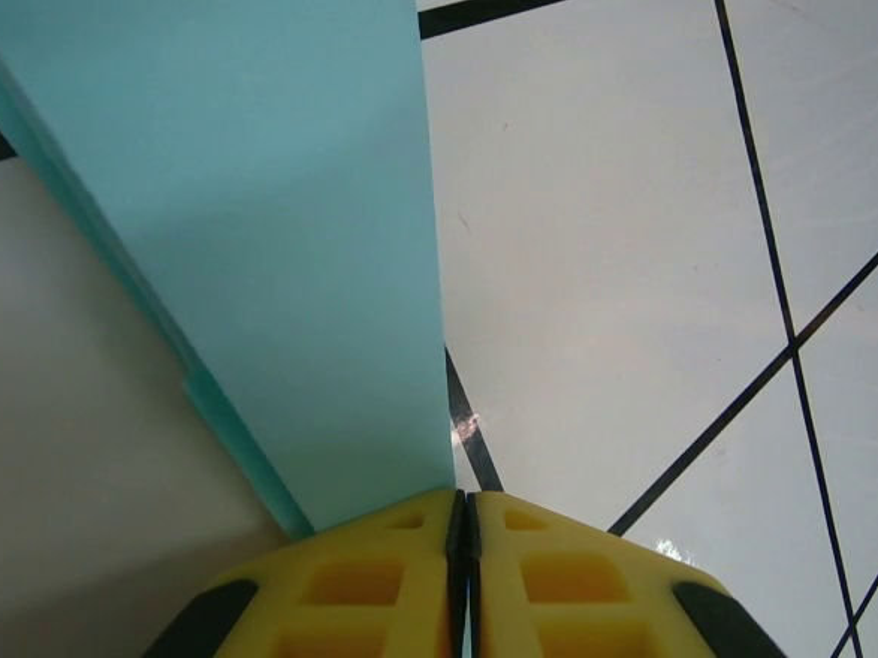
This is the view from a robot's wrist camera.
the folded paper near (x=262, y=193) lateral offset from jaws (inches):
1.0 left
the folded paper near (x=262, y=193) depth (from camera) (inches):
2.9
the folded paper near (x=262, y=193) vertical misalignment, end effector frame (inches):
2.0 up
